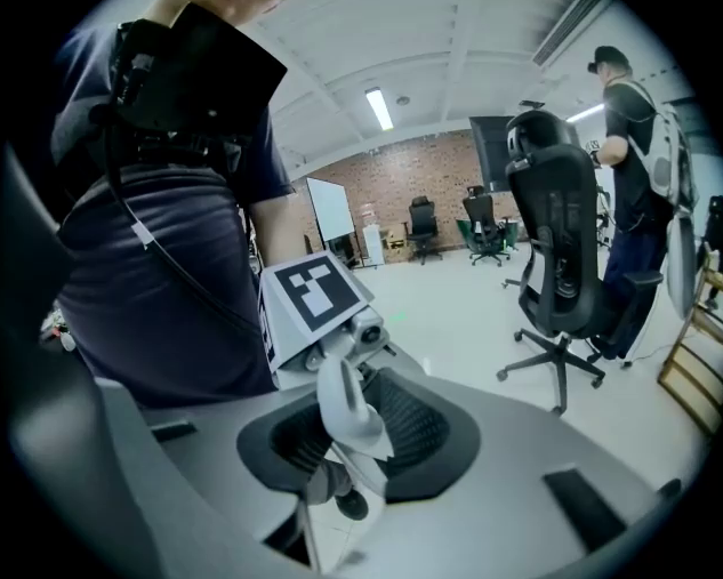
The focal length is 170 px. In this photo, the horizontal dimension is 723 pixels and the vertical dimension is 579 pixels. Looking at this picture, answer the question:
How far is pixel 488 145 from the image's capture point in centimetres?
98.5

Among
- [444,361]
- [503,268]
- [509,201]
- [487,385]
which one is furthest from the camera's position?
[509,201]

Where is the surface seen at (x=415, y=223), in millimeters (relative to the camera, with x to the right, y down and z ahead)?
(1076, -1326, 3237)

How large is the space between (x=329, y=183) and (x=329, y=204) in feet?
1.403

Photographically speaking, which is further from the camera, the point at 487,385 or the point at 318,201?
the point at 318,201

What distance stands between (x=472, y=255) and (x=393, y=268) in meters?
1.466

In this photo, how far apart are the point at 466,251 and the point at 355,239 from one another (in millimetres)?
2392

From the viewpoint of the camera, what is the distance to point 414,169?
311.3 centimetres

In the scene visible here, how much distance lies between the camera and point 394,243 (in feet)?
11.538

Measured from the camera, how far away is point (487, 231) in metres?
2.094

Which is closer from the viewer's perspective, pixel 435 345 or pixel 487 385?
pixel 487 385

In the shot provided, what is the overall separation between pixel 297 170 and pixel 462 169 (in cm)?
389.3

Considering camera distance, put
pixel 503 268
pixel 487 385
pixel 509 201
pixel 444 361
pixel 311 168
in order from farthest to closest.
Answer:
pixel 311 168 → pixel 509 201 → pixel 503 268 → pixel 444 361 → pixel 487 385

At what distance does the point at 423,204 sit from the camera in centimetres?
306.1

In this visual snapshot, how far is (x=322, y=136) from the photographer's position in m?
2.781

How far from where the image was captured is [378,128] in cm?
278.0

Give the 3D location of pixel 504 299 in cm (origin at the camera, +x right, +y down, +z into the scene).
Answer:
(143.2, 10.8, 144.0)

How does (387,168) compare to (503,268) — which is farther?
(387,168)

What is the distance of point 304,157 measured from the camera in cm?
349.5

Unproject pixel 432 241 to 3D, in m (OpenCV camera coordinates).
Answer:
(1.587, -1.073, 3.622)

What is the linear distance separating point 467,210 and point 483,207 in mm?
316

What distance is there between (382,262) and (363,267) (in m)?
0.431

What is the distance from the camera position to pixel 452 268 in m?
2.516
